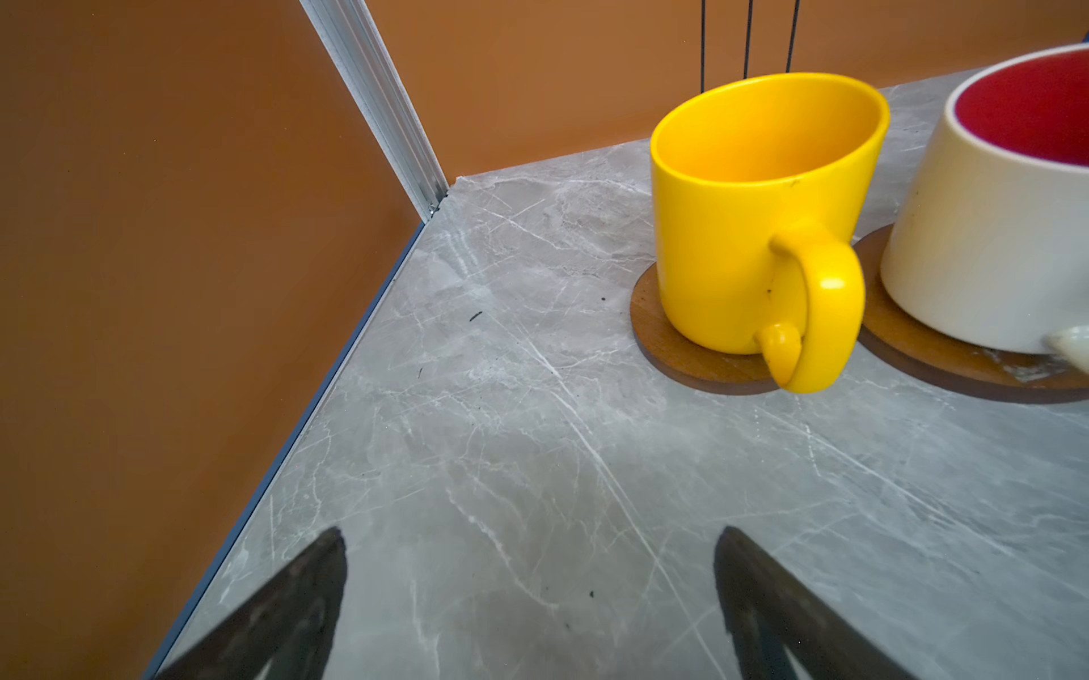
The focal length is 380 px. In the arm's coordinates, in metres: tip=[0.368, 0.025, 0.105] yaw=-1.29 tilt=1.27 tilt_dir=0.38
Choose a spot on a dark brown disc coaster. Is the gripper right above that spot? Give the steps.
Dark brown disc coaster: at (705, 369)
Where the gripper would land: (590, 629)
Error right in the picture ~ 0.075 m
Error up in the picture ~ 0.099 m
Picture right, in the arm's axes = (cos(yaw), sin(yaw)) = (cos(-1.29), sin(-1.29)) = (0.277, -0.961)
Picture up, in the arm's axes = (-sin(yaw), cos(yaw)) = (0.961, 0.277)
Move = error right * picture right + error up * picture up = 0.075 * (0.277, -0.961) + 0.099 * (0.961, 0.277) = (0.116, -0.045) m
New position = tip + move = (0.368, 0.025) + (0.116, -0.045) = (0.484, -0.020) m
Distance to move = sqrt(0.116**2 + (-0.045)**2) = 0.124 m
Lined up (within 0.02 m)? 0.124 >= 0.02, so no
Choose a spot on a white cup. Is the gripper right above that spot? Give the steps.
White cup: at (984, 265)
Where the gripper would land: (590, 629)
Error right in the picture ~ 0.173 m
Error up in the picture ~ 0.088 m
Picture right, in the arm's axes = (cos(yaw), sin(yaw)) = (cos(-1.29), sin(-1.29)) = (0.277, -0.961)
Picture up, in the arm's axes = (-sin(yaw), cos(yaw)) = (0.961, 0.277)
Move = error right * picture right + error up * picture up = 0.173 * (0.277, -0.961) + 0.088 * (0.961, 0.277) = (0.132, -0.142) m
New position = tip + move = (0.368, 0.025) + (0.132, -0.142) = (0.500, -0.117) m
Distance to move = sqrt(0.132**2 + (-0.142)**2) = 0.194 m
Lined up (within 0.02 m)? 0.194 >= 0.02, so no
